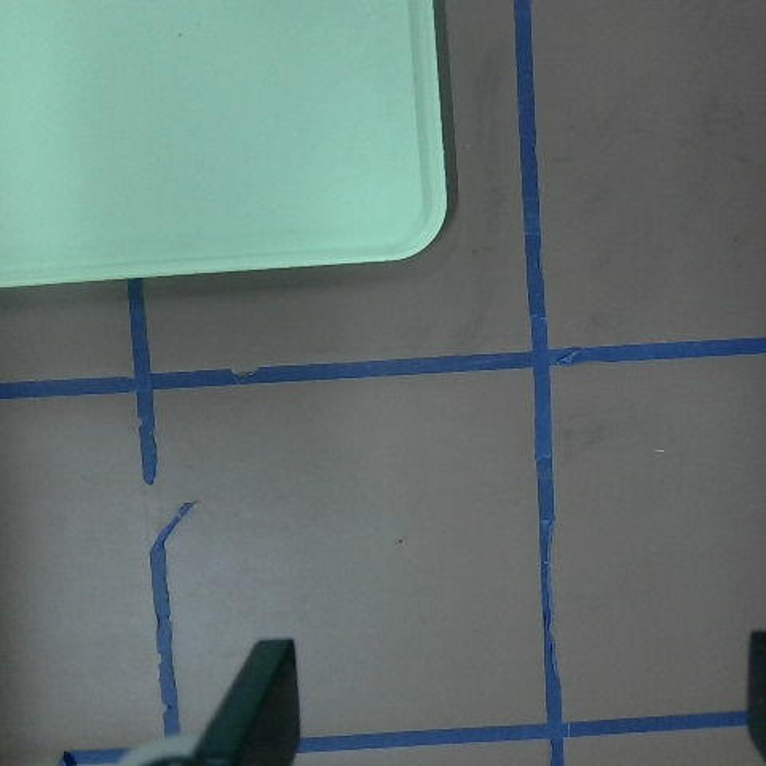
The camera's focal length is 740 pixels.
Q1. What side-to-side motion aligns the claw with the mint-green tray at (134, 136)? No need to be exact.
A1. left: 209 millimeters

Q2. In the wrist image, what vertical offset does the mint-green tray at (134, 136) have from the end effector's pointing axis? No need to be exact.
A2. up: 176 millimeters

Q3. How much more forward travel do the fingers need to be level with the mint-green tray at (134, 136)? No need to be exact.
A3. ~296 millimeters

